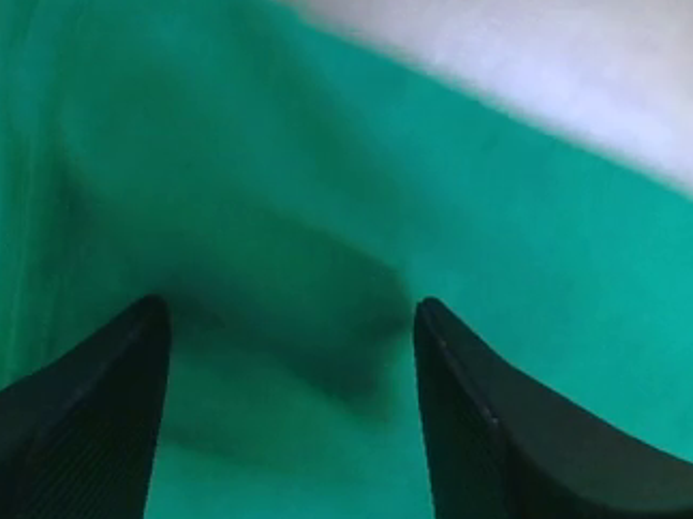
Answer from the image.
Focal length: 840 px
Input: What's the camera's distance to the green cloth near (127,127) in cm? Roughly is fine.
Output: 14 cm
Input: Must the jaws be moved left so they line up with the green cloth near (127,127)? Answer yes or no.
Output: yes
